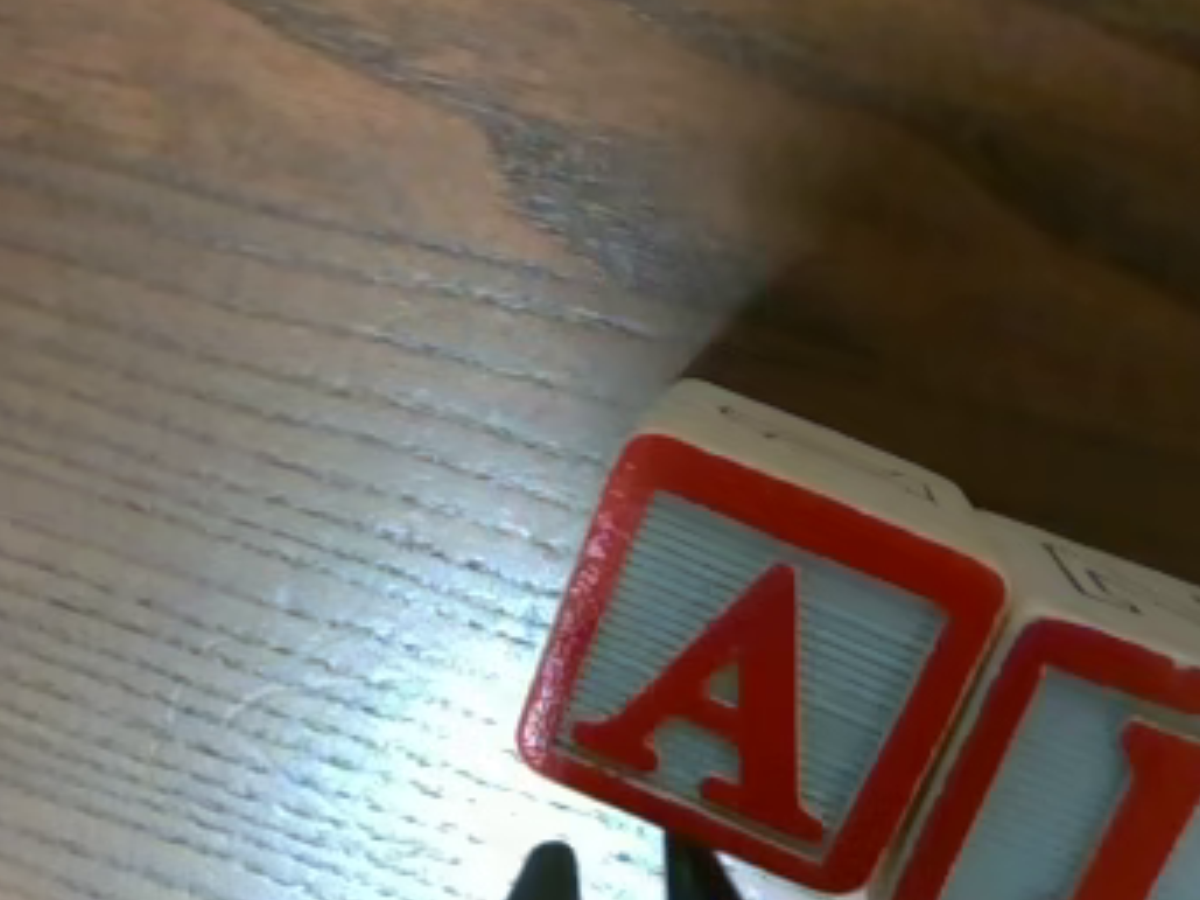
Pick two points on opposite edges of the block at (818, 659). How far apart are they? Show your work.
Real span ≈ 2.9 cm
Opposite edges: (579, 557), (952, 717)
Span in pixels = √((952 − 579)² + (717 − 557)²) = 406 px
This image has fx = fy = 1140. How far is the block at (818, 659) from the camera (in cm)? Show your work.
Distance from the camera = focal length × real span / span in pixels = 1140 × 2.9 / 406 = 8.1 cm
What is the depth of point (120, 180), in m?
0.115
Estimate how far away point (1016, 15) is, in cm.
9.7
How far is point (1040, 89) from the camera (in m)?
0.098
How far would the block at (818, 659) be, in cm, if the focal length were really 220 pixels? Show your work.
Distance from the camera = focal length × real span / span in pixels = 220 × 2.9 / 406 = 1.6 cm
